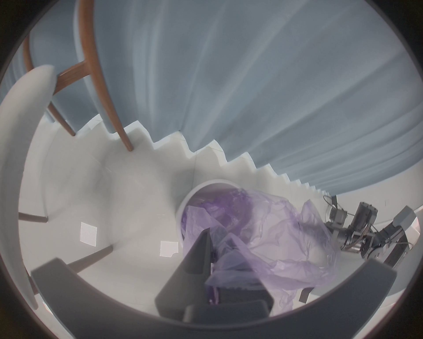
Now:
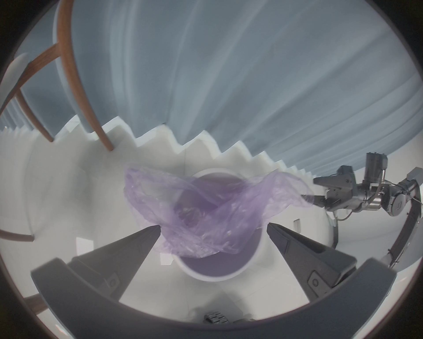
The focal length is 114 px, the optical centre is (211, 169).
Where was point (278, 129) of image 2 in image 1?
[282, 145]
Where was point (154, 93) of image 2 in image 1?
[173, 107]
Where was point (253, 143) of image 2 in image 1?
[258, 156]
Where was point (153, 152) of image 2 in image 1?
[167, 156]
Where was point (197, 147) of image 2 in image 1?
[207, 154]
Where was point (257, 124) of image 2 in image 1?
[261, 141]
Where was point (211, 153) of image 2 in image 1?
[219, 160]
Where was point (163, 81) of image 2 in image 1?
[181, 97]
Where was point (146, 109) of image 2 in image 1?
[165, 120]
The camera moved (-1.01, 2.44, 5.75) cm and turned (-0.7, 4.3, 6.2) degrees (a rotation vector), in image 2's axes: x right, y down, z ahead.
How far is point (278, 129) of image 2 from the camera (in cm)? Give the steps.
In image 1: (282, 145)
Lens distortion: too large to triangulate
Estimated depth ≈ 42.5 cm
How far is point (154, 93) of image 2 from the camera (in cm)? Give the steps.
In image 1: (173, 107)
Lens distortion: too large to triangulate
Estimated depth ≈ 27.2 cm
